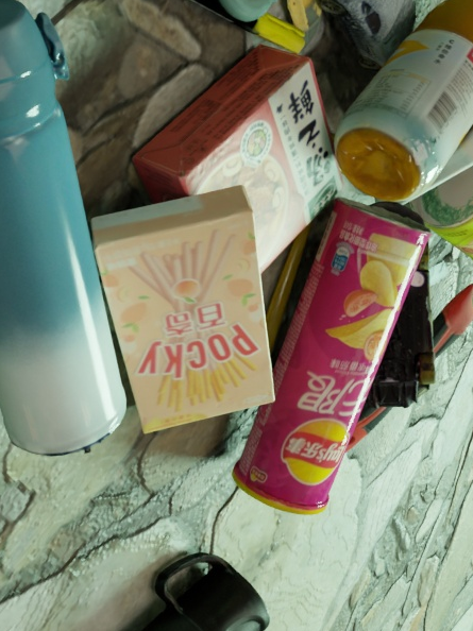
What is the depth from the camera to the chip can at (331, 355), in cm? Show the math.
Edge pixels: (393, 206), (277, 509)
Actual size parallel to the image plane: about 22.4 cm
Apparent size = sqrt((393 - 277)^2 + (509 - 206)^2) = 324 px
Focal length: about 980 px
Depth = focal length * actual size / apparent size = 980 * 22.4 / 324 = 67.8 cm
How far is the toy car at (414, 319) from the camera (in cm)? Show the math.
Edge pixels: (407, 207), (398, 407)
Actual size parallel to the image plane: about 14.8 cm
Apparent size = sqrt((407 - 398)^2 + (407 - 207)^2) = 200 px
Depth = focal length * actual size / apparent size = 980 * 14.8 / 200 = 72.5 cm
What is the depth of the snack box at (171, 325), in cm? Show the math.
Edge pixels: (166, 201), (213, 417)
Actual size parallel to the image plane: about 12.5 cm
Apparent size = sqrt((213 - 166)^2 + (417 - 201)^2) = 221 px
Depth = focal length * actual size / apparent size = 980 * 12.5 / 221 = 55.4 cm
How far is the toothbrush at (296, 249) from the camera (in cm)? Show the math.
Edge pixels: (333, 154), (270, 347)
Actual size parallel to the image plane: about 14.0 cm
Apparent size = sqrt((333 - 270)^2 + (347 - 154)^2) = 203 px
Depth = focal length * actual size / apparent size = 980 * 14.0 / 203 = 67.6 cm
